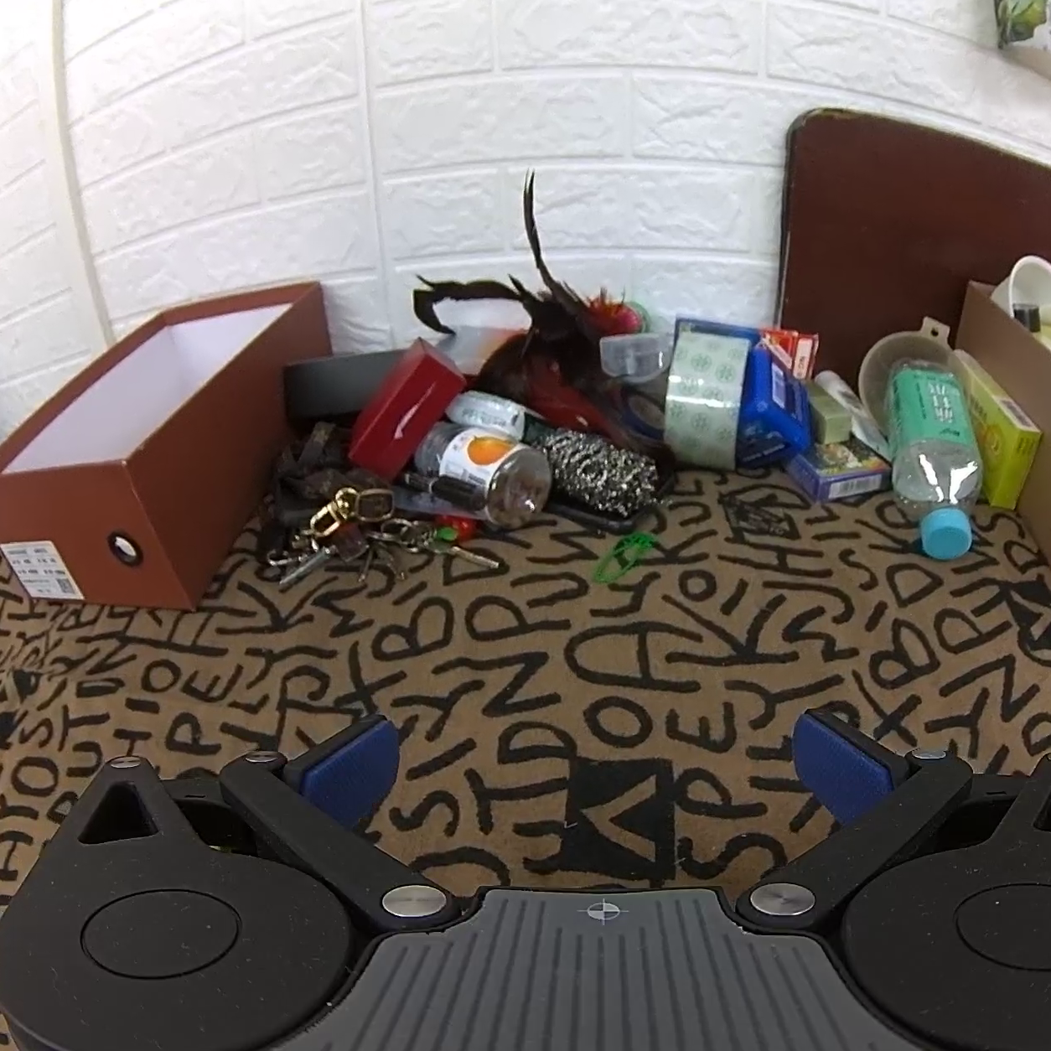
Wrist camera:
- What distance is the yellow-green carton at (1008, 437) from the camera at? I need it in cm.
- About 33.9 cm.
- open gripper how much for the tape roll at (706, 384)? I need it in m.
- Maybe 0.043 m.
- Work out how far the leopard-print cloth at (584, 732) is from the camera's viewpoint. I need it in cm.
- Depth: 25.6 cm.
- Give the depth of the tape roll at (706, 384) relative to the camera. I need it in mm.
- Estimated at 354 mm.
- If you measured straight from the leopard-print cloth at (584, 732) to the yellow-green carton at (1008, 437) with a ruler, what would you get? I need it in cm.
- Looks like 32.5 cm.
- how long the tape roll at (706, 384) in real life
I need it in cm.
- Estimated 8.3 cm.
